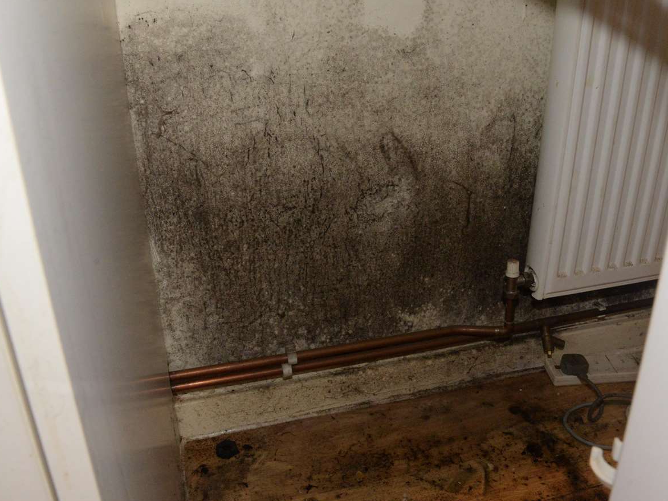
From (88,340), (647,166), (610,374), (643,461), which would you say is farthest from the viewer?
(610,374)

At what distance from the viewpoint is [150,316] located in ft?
3.14

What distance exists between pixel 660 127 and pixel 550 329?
1.73 feet

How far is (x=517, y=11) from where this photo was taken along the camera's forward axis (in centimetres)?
106

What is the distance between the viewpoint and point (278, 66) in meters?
0.99

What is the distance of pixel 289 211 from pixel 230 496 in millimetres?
567

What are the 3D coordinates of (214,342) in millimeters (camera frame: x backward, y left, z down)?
(-1184, 253, 195)

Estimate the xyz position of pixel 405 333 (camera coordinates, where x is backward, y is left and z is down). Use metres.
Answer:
(-1.29, -0.17, 0.19)

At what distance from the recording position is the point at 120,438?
0.57m

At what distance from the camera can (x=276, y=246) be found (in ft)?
3.70

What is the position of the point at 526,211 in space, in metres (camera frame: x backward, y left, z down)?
(-1.25, -0.44, -0.09)

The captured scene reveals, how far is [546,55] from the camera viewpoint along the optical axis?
1.11 m

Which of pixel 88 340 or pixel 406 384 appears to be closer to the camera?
pixel 88 340

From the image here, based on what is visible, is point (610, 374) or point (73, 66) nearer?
point (73, 66)

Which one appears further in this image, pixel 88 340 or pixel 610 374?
pixel 610 374

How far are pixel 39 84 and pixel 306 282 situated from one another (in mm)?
817

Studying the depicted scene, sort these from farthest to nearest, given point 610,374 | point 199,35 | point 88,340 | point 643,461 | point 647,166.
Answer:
1. point 610,374
2. point 647,166
3. point 199,35
4. point 88,340
5. point 643,461

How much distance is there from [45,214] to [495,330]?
110 cm

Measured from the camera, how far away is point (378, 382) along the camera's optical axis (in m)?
1.30

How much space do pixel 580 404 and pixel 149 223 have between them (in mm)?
1035

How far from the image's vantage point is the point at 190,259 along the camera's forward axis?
1097 mm

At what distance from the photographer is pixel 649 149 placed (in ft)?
3.67

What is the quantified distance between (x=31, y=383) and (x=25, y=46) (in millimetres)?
231
